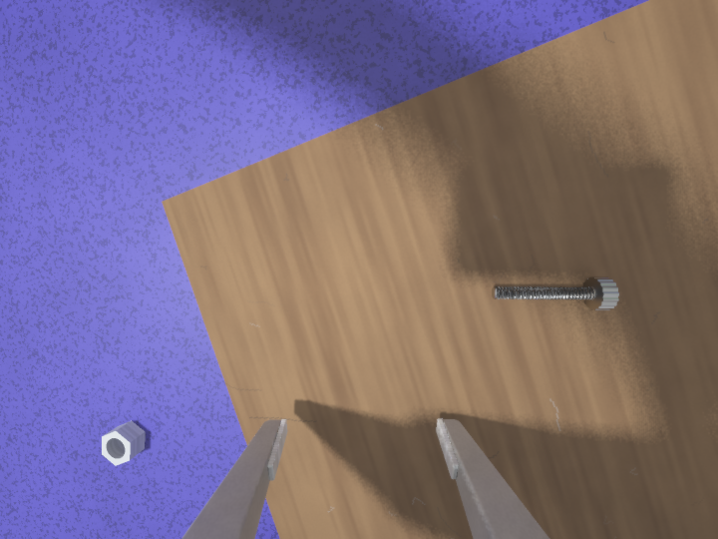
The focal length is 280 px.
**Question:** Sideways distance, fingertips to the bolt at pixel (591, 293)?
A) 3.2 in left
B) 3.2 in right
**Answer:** B)

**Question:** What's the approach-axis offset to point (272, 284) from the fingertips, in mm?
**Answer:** 26 mm.

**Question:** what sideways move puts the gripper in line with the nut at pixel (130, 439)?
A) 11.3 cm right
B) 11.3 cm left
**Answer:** B)

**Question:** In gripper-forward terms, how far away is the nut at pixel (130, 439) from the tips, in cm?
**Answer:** 1.6 cm.

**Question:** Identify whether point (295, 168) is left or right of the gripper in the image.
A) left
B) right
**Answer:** A)

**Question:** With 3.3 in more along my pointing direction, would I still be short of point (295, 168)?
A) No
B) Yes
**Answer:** A)

